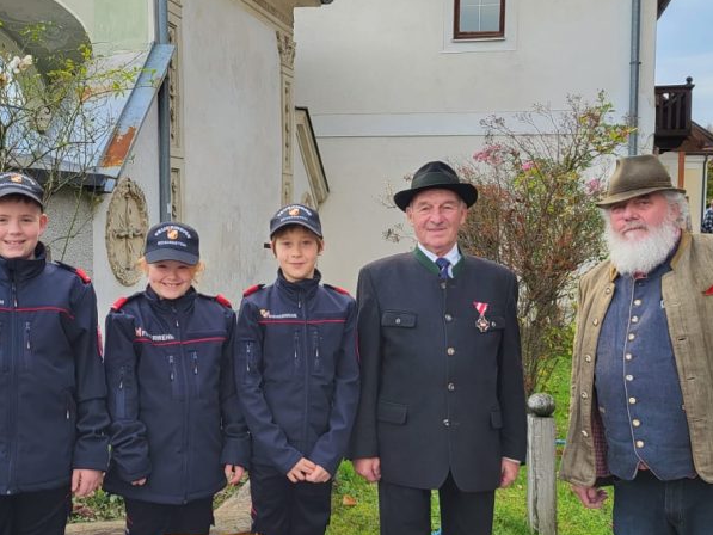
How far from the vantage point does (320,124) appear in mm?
14920

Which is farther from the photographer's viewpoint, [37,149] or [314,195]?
[314,195]

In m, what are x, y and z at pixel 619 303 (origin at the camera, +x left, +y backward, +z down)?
(-0.93, -3.27, 0.13)

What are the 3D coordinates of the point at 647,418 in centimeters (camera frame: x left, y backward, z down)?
(-97, -310, 51)

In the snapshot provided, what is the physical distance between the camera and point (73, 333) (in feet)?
10.3

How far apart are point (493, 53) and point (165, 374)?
478 inches

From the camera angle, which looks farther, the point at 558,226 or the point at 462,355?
the point at 558,226

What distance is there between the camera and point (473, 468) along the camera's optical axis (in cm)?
338

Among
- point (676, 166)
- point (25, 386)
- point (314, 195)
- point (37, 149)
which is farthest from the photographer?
point (676, 166)

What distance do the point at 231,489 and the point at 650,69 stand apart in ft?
36.7

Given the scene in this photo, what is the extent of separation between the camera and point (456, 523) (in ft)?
11.4

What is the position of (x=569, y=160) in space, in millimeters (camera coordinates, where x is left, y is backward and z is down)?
(-1912, -8265, -972)

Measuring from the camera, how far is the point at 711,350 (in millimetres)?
3036

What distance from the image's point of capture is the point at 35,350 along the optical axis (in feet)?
9.95

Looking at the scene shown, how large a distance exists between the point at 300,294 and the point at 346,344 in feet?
0.87

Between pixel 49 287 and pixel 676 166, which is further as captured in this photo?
pixel 676 166

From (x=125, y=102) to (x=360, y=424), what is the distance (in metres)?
4.57

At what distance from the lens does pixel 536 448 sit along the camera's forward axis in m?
4.88

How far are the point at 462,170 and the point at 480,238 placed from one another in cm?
427

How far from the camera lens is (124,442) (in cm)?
315

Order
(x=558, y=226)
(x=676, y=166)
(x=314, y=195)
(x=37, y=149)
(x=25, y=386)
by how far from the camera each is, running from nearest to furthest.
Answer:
(x=25, y=386) → (x=37, y=149) → (x=558, y=226) → (x=314, y=195) → (x=676, y=166)

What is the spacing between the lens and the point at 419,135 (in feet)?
48.1

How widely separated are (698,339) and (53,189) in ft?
13.5
